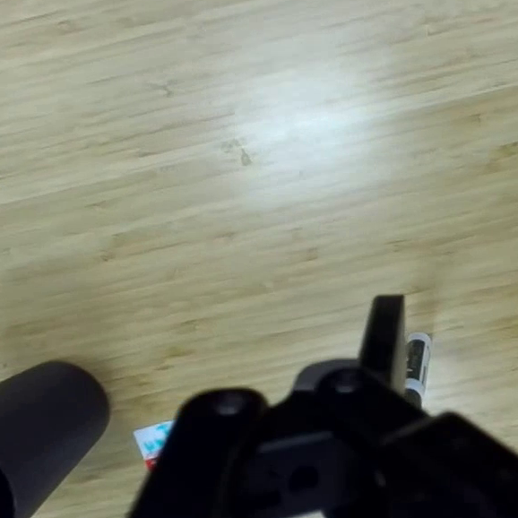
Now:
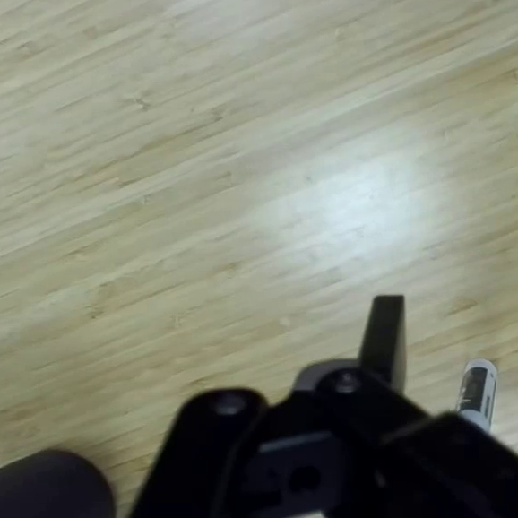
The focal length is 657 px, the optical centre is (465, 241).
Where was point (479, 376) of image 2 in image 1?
[418, 349]
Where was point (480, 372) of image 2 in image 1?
[420, 345]
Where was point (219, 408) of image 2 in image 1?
on the gripper
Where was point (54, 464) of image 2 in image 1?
[62, 374]
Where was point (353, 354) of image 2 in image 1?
[320, 315]
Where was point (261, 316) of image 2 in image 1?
[248, 277]
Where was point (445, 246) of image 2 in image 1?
[405, 242]
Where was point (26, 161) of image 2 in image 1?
[57, 122]
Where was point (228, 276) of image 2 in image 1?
[225, 242]
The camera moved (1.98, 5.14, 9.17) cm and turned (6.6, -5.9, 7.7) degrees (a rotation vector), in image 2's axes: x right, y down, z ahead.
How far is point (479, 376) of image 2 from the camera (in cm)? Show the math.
Same point in image 1: (418, 349)
Lens distortion: small
Without the rotation = (418, 349) rotated by (-6.6, 5.9, -7.7) degrees = (506, 429)
Shift in y = 429 - 376 = 53 px
Pixels from centre = 429 - 241 = 188 px
Depth = (focal length * move down - pixels from centre * move ahead) / shift = (657 * 5.14 - 188 * 9.17) / 53 = (3376.98 - 1723.96) / 53 = 1653.02 / 53 = 31.2 cm
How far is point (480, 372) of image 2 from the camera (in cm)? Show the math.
Same point in image 1: (420, 345)
Lens distortion: small
Without the rotation = (420, 345) rotated by (-6.6, 5.9, -7.7) degrees = (507, 425)
Shift in y = 425 - 372 = 53 px
Pixels from centre = 425 - 241 = 184 px
Depth = (focal length * move down - pixels from centre * move ahead) / shift = (657 * 5.14 - 184 * 9.17) / 53 = (3376.98 - 1687.28) / 53 = 1689.7 / 53 = 31.9 cm
